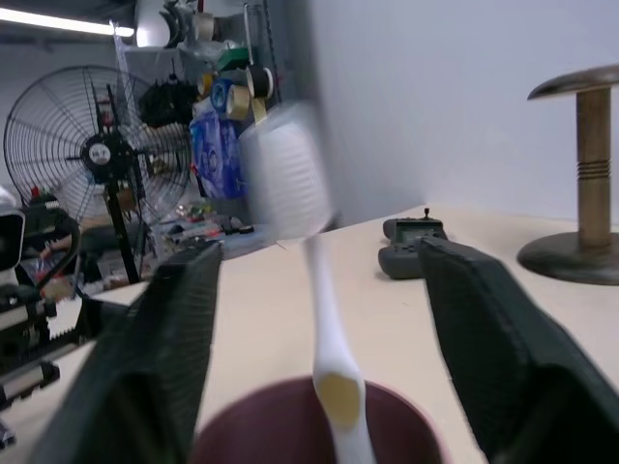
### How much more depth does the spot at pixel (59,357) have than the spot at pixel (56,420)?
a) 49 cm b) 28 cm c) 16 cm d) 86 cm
c) 16 cm

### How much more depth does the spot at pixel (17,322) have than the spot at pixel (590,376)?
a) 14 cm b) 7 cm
a) 14 cm

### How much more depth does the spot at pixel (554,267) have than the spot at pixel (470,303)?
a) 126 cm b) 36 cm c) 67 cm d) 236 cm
b) 36 cm

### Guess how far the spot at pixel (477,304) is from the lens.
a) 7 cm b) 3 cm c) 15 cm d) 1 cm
a) 7 cm

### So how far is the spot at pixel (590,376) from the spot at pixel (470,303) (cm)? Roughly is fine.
2 cm.

